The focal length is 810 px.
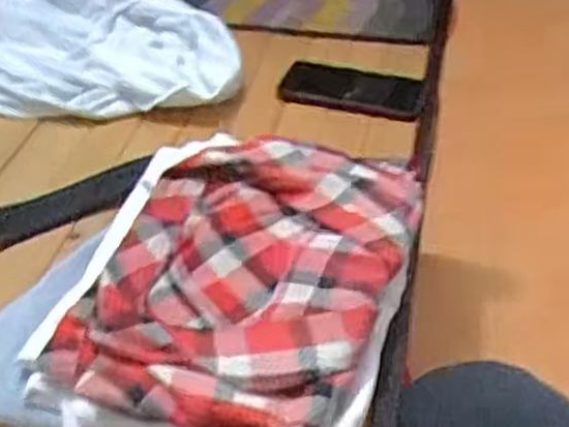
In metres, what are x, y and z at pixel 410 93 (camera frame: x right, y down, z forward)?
(0.148, -0.141, 0.959)

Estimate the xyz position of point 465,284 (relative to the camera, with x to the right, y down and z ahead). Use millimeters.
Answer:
(294, 116, 1317)

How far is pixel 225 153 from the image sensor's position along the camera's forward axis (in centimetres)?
67.0

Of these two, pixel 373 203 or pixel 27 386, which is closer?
pixel 27 386

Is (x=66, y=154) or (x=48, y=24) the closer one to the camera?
(x=66, y=154)

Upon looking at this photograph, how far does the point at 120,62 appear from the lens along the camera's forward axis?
91.4 cm

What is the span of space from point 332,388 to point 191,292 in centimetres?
14.2

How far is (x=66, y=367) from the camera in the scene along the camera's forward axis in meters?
0.538

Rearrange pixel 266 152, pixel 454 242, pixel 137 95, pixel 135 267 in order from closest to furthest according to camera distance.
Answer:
pixel 135 267
pixel 266 152
pixel 137 95
pixel 454 242

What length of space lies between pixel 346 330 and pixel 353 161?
7.70 inches

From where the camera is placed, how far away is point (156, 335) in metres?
0.530

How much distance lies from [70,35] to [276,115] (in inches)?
11.08

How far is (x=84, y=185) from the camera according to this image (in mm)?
758

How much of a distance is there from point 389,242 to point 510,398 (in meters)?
0.140

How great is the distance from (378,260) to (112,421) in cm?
21.7

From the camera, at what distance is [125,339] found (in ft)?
1.740

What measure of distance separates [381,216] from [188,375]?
20.8cm

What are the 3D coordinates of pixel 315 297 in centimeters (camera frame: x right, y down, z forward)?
(2.1, 5.8, 55.6)

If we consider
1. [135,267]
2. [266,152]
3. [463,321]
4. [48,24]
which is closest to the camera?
[135,267]

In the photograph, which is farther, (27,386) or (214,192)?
(214,192)

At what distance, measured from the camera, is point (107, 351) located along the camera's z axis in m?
0.525

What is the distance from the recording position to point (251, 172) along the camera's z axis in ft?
2.191

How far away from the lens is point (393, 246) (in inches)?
23.76
